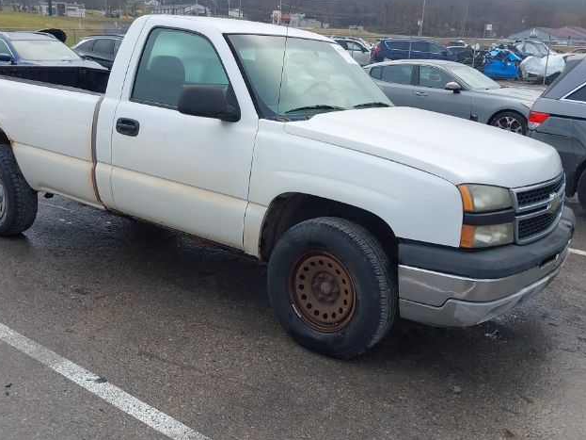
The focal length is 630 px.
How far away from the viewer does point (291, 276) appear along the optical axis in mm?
3825

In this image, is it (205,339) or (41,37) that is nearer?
(205,339)

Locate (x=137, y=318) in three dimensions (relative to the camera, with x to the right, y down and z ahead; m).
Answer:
(-1.04, 0.66, 4.20)

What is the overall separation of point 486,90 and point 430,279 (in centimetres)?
931

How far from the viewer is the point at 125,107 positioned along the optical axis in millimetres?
4448

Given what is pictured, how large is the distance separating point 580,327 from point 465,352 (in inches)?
39.2

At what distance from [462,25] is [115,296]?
31777mm

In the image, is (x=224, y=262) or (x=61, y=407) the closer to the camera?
(x=61, y=407)

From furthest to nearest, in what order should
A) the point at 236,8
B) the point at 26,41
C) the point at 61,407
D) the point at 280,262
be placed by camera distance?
the point at 26,41
the point at 236,8
the point at 280,262
the point at 61,407

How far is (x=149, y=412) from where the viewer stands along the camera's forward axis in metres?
3.16

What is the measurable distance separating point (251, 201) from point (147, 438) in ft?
5.08

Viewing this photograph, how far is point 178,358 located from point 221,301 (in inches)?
35.5

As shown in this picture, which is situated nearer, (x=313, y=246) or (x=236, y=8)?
(x=313, y=246)

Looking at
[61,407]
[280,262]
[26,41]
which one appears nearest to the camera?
[61,407]

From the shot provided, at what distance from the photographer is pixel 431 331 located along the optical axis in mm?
4251

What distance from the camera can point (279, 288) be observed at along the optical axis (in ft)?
12.7

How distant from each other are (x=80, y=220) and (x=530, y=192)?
445 centimetres

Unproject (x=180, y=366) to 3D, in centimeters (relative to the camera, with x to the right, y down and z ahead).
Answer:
(-65, 85, 361)

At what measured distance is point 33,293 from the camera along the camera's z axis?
4.53m

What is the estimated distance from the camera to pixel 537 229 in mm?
3698

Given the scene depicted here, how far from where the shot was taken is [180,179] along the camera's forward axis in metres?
4.20

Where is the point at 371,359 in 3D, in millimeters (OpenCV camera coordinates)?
(469, 838, 3797)

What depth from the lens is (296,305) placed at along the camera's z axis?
12.7 feet
